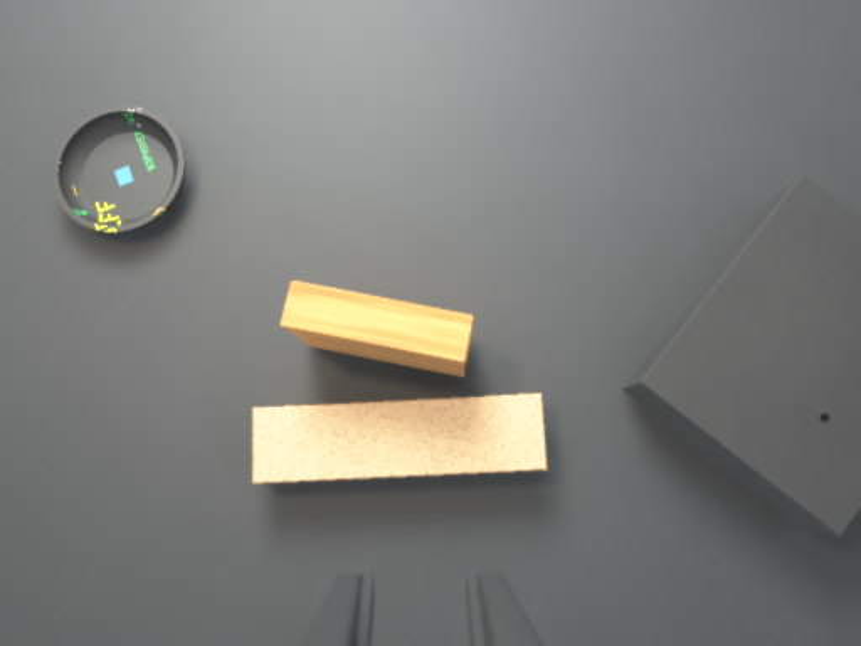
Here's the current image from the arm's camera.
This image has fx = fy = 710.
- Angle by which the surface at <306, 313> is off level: 0°
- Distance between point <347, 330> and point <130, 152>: 0.194 meters
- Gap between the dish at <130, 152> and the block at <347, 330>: 0.101 meters
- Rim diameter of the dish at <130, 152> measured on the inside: 0.069 meters
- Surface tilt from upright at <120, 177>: 90°
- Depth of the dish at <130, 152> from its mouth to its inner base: 0.012 meters
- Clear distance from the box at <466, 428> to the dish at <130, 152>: 0.124 meters
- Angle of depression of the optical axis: 79°
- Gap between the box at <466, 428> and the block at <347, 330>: 0.013 meters
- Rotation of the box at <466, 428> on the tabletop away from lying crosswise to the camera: 3°
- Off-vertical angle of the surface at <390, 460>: 90°
